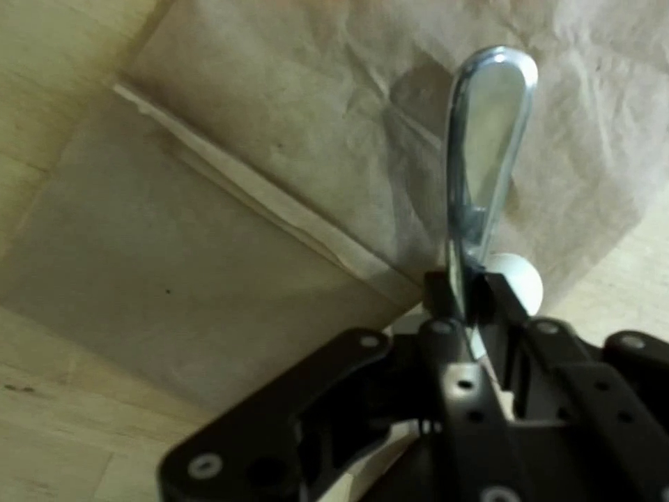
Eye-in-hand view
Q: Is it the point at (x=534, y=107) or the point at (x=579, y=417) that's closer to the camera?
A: point at (x=579, y=417)
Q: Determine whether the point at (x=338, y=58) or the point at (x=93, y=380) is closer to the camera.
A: point at (x=338, y=58)
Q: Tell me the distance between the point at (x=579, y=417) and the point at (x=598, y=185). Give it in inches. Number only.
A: 4.4
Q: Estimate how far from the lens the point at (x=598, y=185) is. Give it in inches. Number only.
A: 6.9
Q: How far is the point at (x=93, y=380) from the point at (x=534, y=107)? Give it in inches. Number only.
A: 7.0
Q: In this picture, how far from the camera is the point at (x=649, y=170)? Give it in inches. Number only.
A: 6.9
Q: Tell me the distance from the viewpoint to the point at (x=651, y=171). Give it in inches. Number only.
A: 6.9
